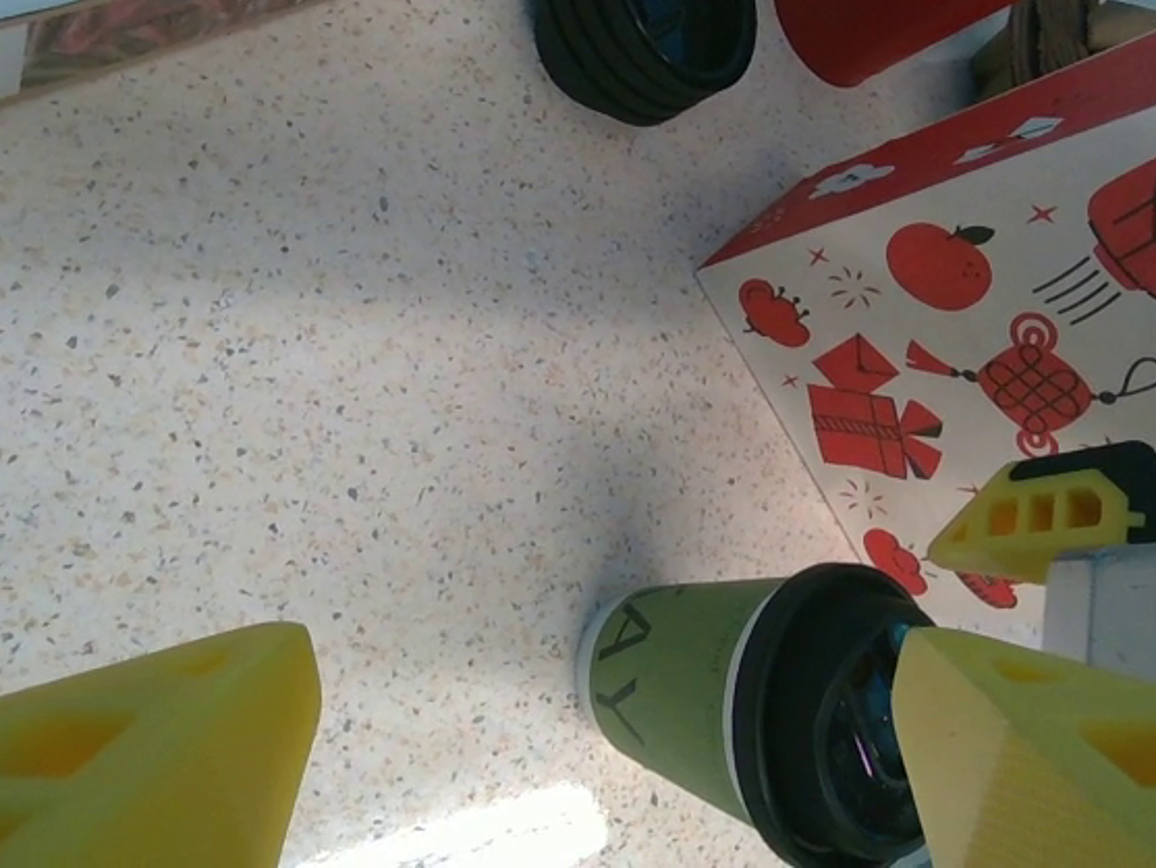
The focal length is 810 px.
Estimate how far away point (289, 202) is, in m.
0.276
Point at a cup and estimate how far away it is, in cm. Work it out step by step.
Pixel: (744, 690)
Edges: (754, 582), (754, 827)
Apparent size = 827 - 582 = 245 px
True size: about 7.0 cm
Distance = focal length * true size / apparent size = 810 * 7.0 / 245 = 23.1 cm
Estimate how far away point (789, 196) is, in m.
0.405
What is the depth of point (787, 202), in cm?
39.2
